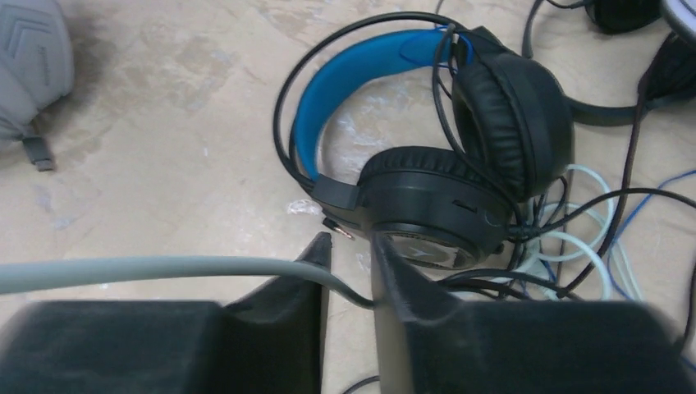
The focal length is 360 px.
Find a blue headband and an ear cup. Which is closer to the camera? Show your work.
Blue headband: at (397, 52), depth ≈ 30.0 cm
Ear cup: at (484, 115), depth ≈ 20.7 cm
Comparison: 20.7 < 30.0
Answer: ear cup
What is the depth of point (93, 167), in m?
0.361
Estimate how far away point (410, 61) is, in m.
0.308
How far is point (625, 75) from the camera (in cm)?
29.7
